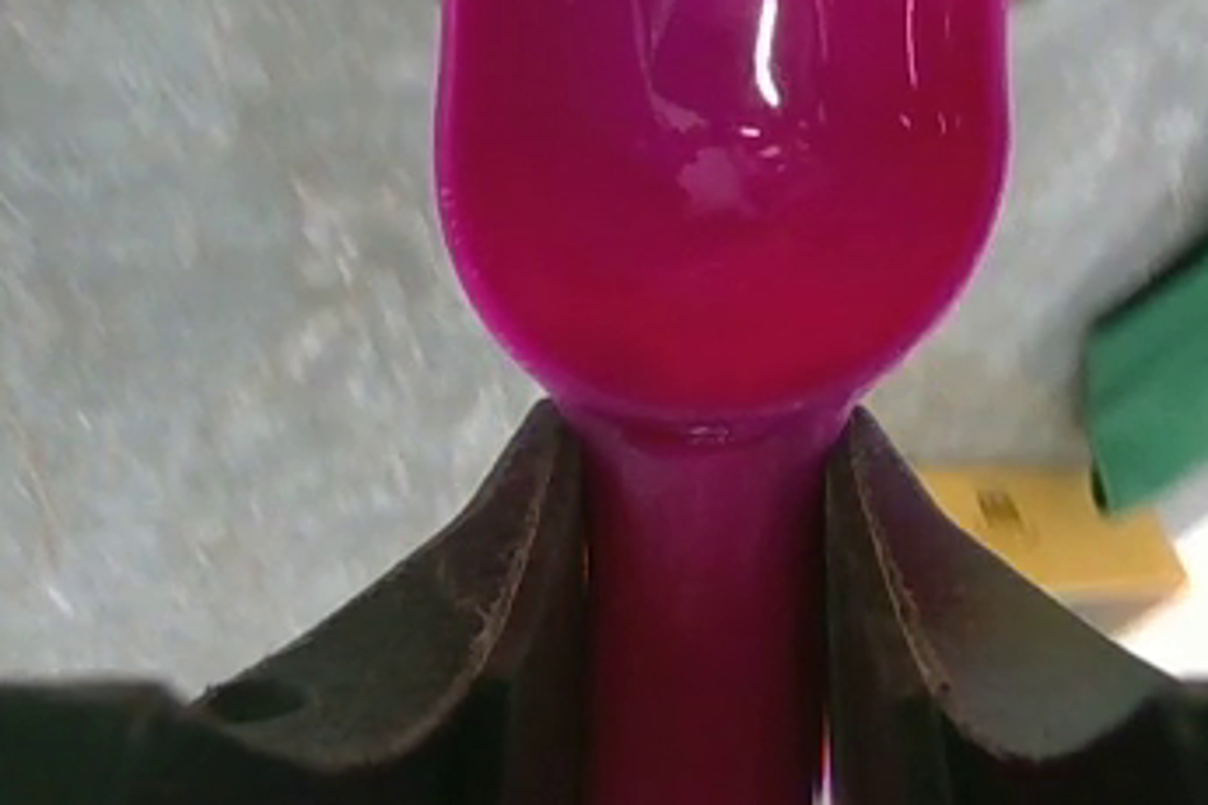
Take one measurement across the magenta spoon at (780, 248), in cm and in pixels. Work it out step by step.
Physical size ≈ 4.6 cm
Opposite edges: (449, 248), (982, 248)
Size in pixels = 982 - 449 = 533 px
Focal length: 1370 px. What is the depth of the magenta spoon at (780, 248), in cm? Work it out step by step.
Depth = focal length × physical size / size in pixels = 1370 × 4.6 / 533 = 11.8 cm
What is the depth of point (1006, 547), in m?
0.459
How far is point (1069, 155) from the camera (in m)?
0.344
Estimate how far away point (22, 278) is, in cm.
25.3
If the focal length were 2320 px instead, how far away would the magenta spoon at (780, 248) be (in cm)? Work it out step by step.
Depth = focal length × physical size / size in pixels = 2320 × 4.6 / 533 = 20.0 cm
